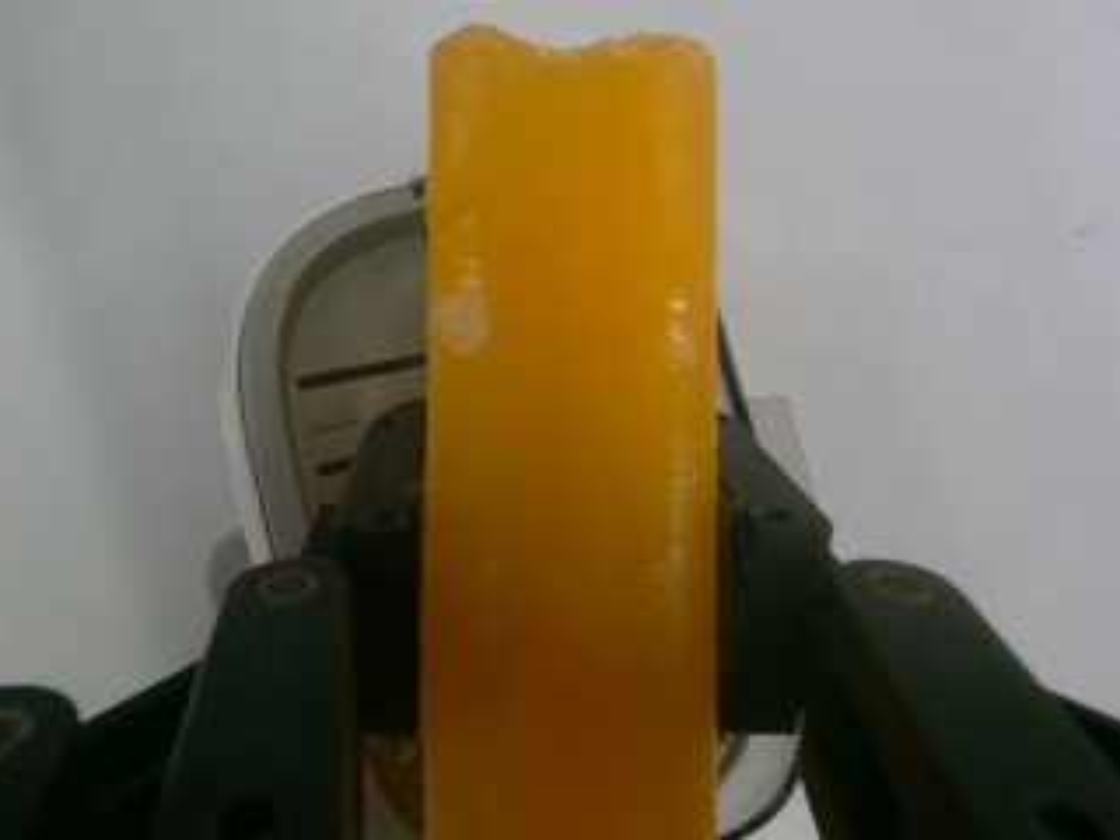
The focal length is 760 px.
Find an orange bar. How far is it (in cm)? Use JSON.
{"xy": [568, 579], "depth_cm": 7.6}
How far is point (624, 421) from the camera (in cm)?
7.6
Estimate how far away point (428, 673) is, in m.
0.077
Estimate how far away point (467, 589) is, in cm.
7.7
